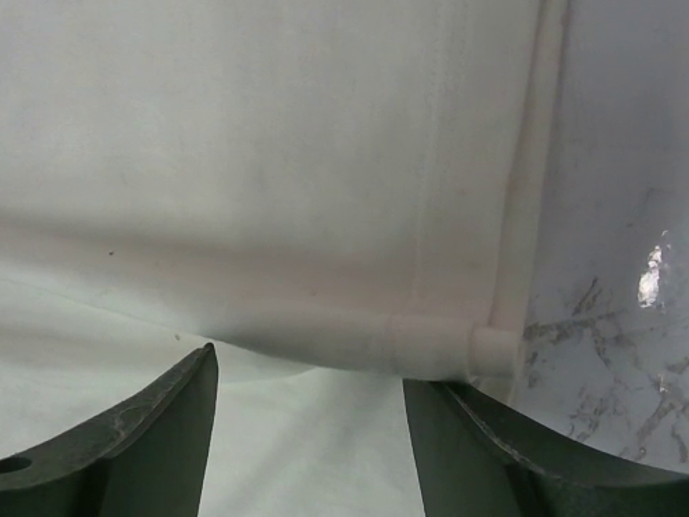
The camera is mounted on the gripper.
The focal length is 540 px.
- how far away is the spot at pixel 450,214 from the camera in this shot
In inches, please.
- 5.4 inches
- Which is closer: the spot at pixel 206,418, the spot at pixel 304,455?
- The spot at pixel 206,418
- Which is further into the scene, the spot at pixel 503,332 or the spot at pixel 677,91?
- The spot at pixel 503,332
